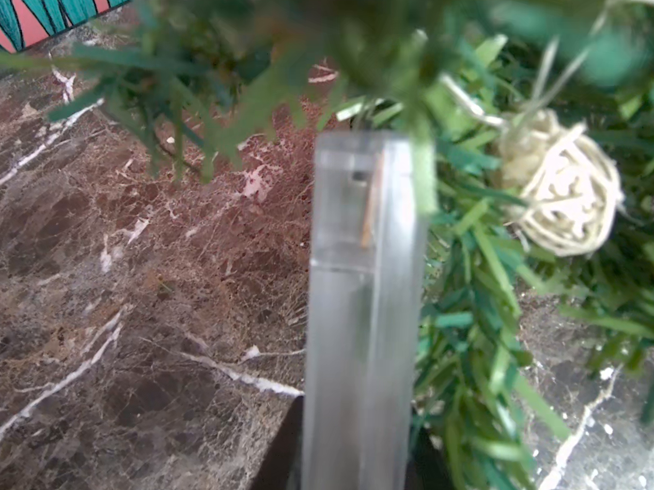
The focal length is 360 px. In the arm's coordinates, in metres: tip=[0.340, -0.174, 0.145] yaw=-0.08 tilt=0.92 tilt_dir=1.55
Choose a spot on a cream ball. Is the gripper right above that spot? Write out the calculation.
Cream ball: pixel (561, 186)
Spot straight below the gripper: (365, 400)
Offset right in the picture ≈ 0.050 m
Offset up in the picture ≈ 0.044 m
Picture right, in the arm's axes = (cos(yaw), sin(yaw)) = (cos(-0.08), sin(-0.08)) = (0.997, -0.080)
Picture up, in the arm's axes = (-sin(yaw), cos(yaw)) = (0.080, 0.997)
Move = offset right · picture right + offset up · picture up = 0.050 · (0.997, -0.080) + 0.044 · (0.080, 0.997) = (0.053, 0.040) m
Goal = tip + move = (0.340, -0.174) + (0.053, 0.040) = (0.393, -0.134) m
Distance to move = √(0.053² + 0.040²) = 0.066 m
Lined up (within 0.02 m)? 0.066 ≥ 0.02, so no
